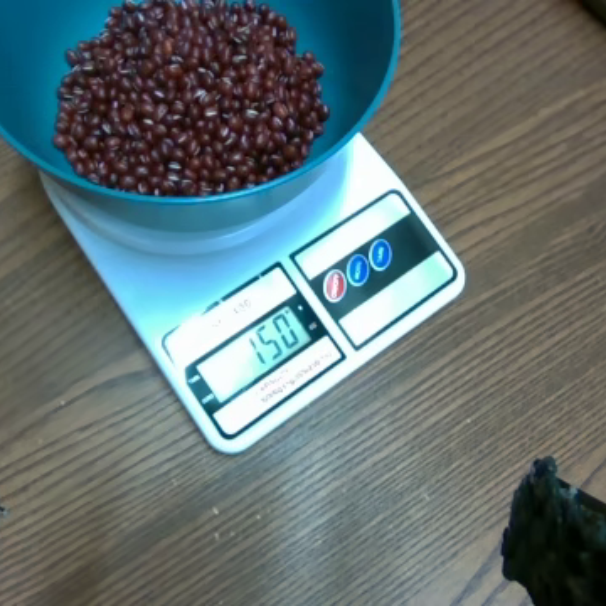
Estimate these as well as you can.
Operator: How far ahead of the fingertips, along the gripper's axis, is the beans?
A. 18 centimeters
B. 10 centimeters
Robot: A. 18 centimeters
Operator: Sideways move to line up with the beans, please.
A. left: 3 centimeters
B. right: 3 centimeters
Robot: A. left: 3 centimeters
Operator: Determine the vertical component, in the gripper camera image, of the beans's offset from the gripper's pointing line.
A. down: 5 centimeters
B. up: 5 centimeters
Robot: B. up: 5 centimeters
